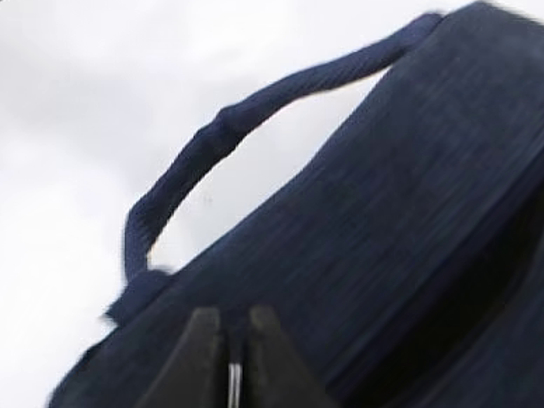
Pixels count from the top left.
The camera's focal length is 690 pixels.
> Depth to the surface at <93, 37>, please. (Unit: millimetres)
The distance between the lens and the surface at <93, 37> is 604 millimetres.
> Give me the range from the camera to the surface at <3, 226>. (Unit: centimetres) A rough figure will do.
Measured from the camera, the surface at <3, 226> is 50 centimetres away.
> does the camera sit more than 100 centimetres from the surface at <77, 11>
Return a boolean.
false
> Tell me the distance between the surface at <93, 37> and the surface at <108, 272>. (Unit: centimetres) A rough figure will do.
The surface at <93, 37> and the surface at <108, 272> are 25 centimetres apart.
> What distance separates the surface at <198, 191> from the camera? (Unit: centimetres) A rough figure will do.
In camera coordinates, the surface at <198, 191> has a depth of 46 centimetres.
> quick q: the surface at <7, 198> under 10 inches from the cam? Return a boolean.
false
